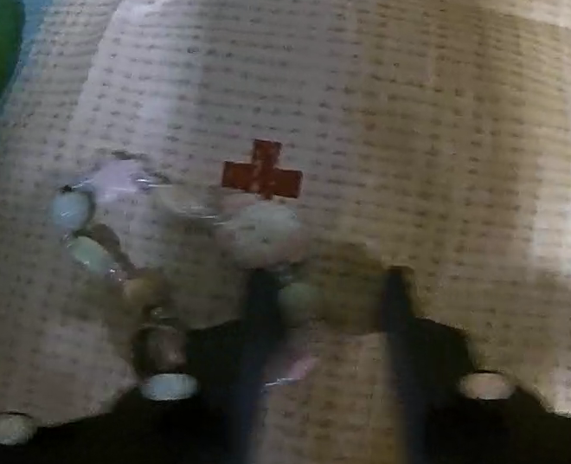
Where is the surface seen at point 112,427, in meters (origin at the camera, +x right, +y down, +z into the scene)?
(-0.027, 0.031, 0.076)

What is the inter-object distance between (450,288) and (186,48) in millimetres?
95

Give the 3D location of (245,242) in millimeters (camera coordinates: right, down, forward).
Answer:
(-10, 3, 128)

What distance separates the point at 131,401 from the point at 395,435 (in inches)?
2.50

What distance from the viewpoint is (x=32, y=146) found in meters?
0.14

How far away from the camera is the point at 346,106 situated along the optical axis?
0.435 feet

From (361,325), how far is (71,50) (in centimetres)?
11.4

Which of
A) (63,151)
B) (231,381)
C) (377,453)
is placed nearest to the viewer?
(231,381)

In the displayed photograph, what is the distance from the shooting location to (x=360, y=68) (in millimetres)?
134

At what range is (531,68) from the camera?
0.430 ft

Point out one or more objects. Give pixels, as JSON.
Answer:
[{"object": "bead bracelet", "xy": [253, 237]}]

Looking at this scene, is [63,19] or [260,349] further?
[63,19]

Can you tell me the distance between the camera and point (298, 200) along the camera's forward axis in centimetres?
12.9

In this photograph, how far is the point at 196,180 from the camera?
0.13 metres

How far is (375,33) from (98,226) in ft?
0.29

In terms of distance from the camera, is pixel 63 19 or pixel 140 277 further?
pixel 63 19

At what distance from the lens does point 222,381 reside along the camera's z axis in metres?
0.08

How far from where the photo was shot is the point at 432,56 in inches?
5.26
